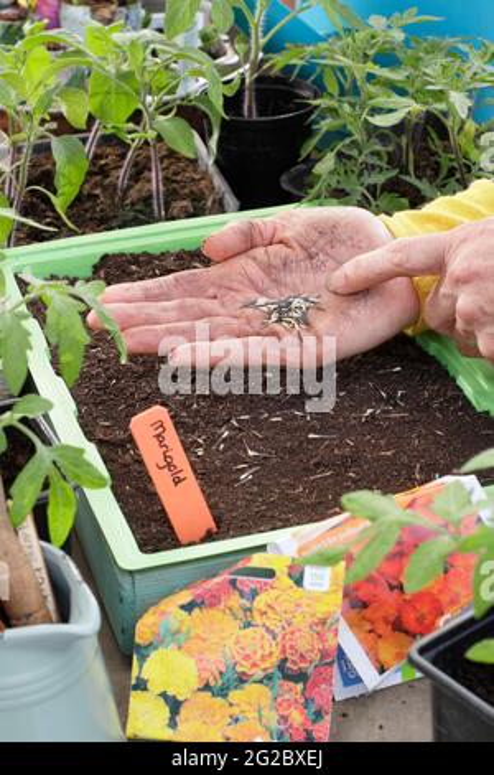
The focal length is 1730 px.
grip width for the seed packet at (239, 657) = 0.094 m
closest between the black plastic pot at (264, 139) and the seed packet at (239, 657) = The seed packet
